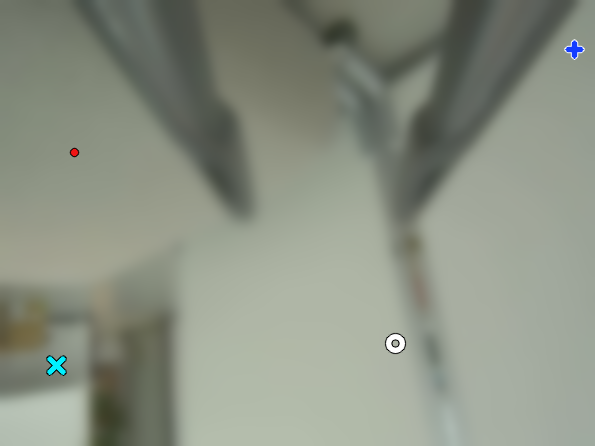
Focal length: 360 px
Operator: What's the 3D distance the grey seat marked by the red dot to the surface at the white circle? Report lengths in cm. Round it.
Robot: approx 69 centimetres
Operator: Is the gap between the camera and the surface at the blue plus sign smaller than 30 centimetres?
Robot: Nope.
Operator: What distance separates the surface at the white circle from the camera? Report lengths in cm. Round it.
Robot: Depth: 77 centimetres.
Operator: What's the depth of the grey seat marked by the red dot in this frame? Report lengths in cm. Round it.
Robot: That's 51 centimetres.
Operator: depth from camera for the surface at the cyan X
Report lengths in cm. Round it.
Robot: 356 centimetres from the camera.
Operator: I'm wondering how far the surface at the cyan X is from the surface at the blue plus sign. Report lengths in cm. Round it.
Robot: Approximately 443 centimetres.
